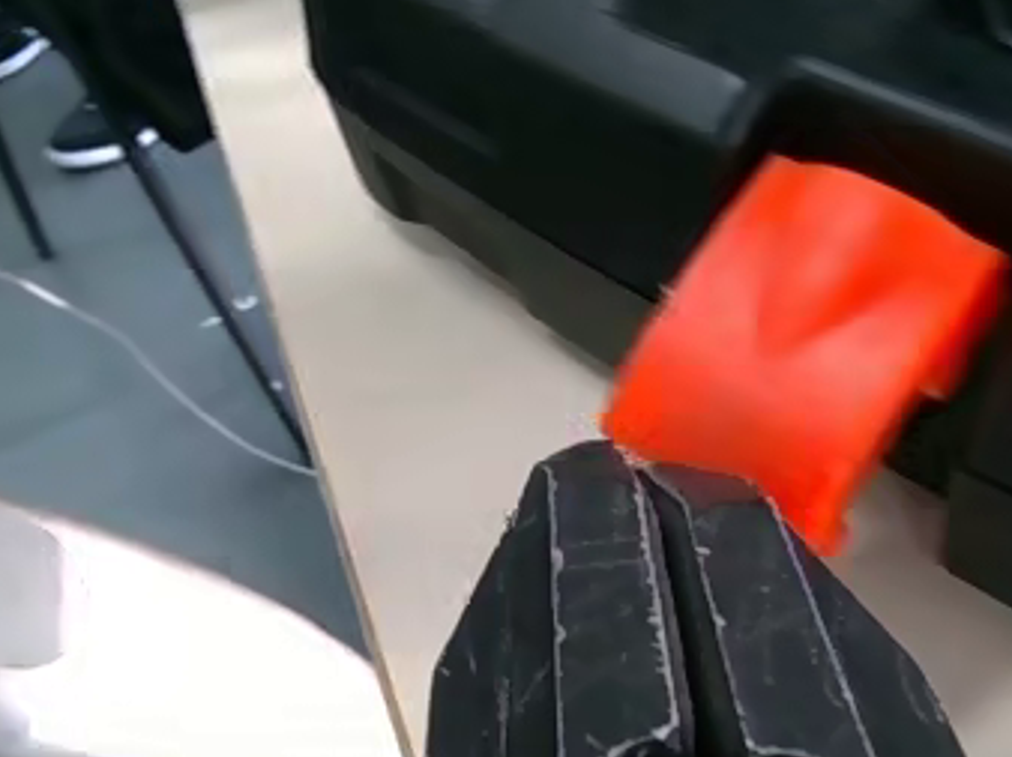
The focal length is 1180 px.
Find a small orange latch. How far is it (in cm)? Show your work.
Position in the image: (836, 303)
Edge pixels: (683, 269), (912, 412)
Apparent size = √((912 − 683)² + (412 − 269)²) = 270 px
Physical size ≈ 2.9 cm
Distance = focal length × physical size / apparent size = 1180 × 2.9 / 270 = 12.7 cm
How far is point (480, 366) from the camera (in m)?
0.20
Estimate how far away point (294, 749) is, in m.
0.38
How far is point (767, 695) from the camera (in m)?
0.06
